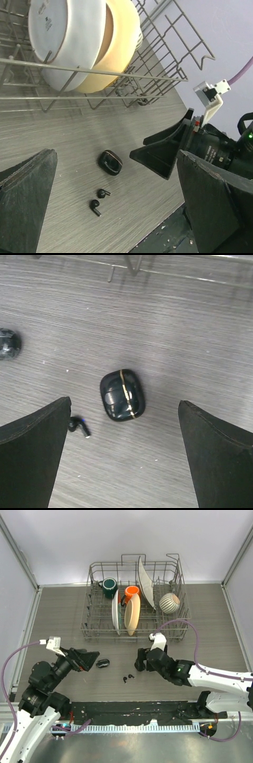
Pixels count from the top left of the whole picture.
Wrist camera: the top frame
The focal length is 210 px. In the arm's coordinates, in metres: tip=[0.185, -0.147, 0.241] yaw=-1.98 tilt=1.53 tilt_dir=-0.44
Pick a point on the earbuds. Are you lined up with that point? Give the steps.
Earbuds: at (102, 193)
Going straight down, the gripper lands at: (20, 217)
Gap right in the picture ≈ 0.130 m
Gap up in the picture ≈ 0.059 m
Picture right, in the arm's axes = (cos(yaw), sin(yaw)) = (cos(-1.98), sin(-1.98)) = (-0.398, -0.917)
Picture up, in the arm's axes = (-sin(yaw), cos(yaw)) = (0.917, -0.398)
Move = gap right * picture right + gap up * picture up = 0.130 * (-0.398, -0.917) + 0.059 * (0.917, -0.398) = (0.002, -0.143) m
New position = tip + move = (0.185, -0.147) + (0.002, -0.143) = (0.187, -0.290) m
Distance to move = sqrt(0.002^2 + (-0.143)^2) = 0.143 m
Lined up (within 0.02 m)? 0.143 >= 0.02, so no
